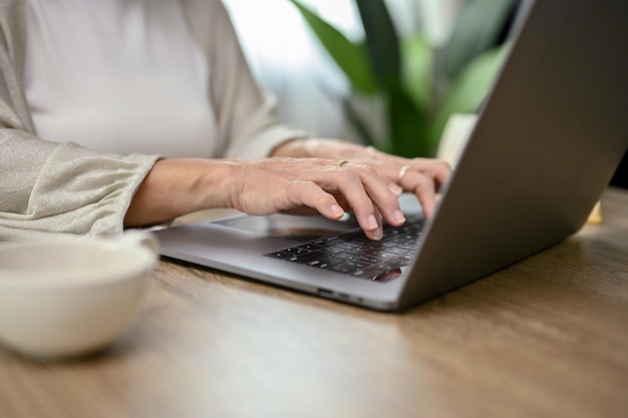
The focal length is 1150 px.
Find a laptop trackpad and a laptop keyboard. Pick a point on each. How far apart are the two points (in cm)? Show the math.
Laptop trackpad: pixel (291, 226), depth ≈ 100.4 cm
Laptop keyboard: pixel (360, 252), depth ≈ 89.2 cm
Offset across the image ≈ 5.9 cm
Depth offset = 100.4 - 89.2 = 11.2 cm
Distance = sqrt(offset across the image^2 + depth offset^2) = sqrt(5.9^2 + 11.2^2) = 12.7 cm
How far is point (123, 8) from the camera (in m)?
1.353
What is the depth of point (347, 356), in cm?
71.3
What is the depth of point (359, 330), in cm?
74.8
